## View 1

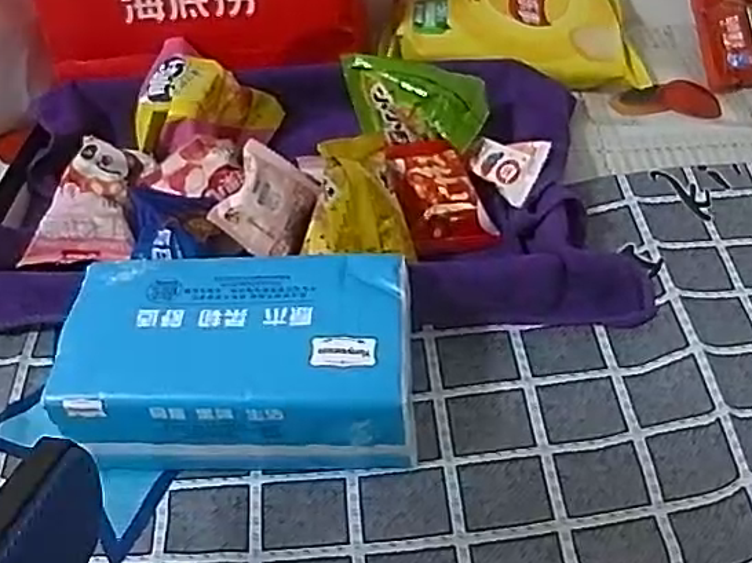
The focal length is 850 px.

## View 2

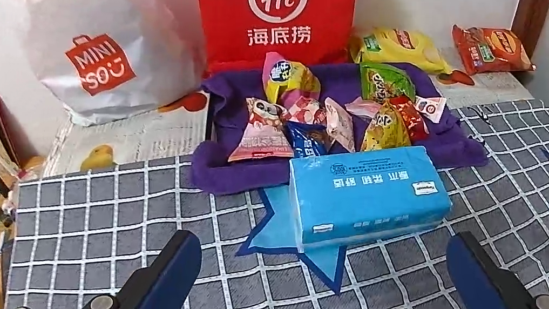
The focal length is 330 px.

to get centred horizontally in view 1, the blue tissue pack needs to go right.
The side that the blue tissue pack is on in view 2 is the right.
